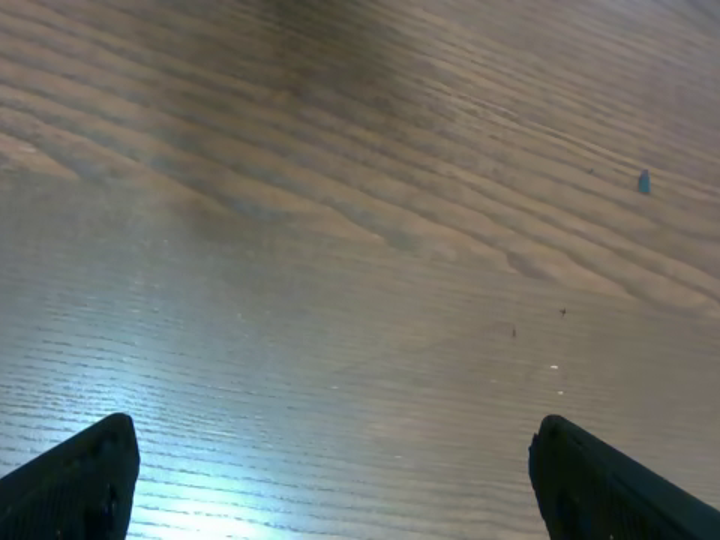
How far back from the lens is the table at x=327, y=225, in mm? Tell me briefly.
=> Looking through the camera, the table at x=327, y=225 is about 266 mm away.
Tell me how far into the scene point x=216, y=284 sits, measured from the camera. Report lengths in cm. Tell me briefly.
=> The depth of point x=216, y=284 is 24.9 cm.
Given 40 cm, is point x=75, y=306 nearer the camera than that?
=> Yes.
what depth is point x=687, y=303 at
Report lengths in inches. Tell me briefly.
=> From where the picture was taken, point x=687, y=303 is about 13.8 in away.
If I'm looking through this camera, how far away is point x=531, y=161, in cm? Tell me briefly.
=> Point x=531, y=161 lies at roughly 30.5 cm from the camera.
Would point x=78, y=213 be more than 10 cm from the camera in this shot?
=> Yes.
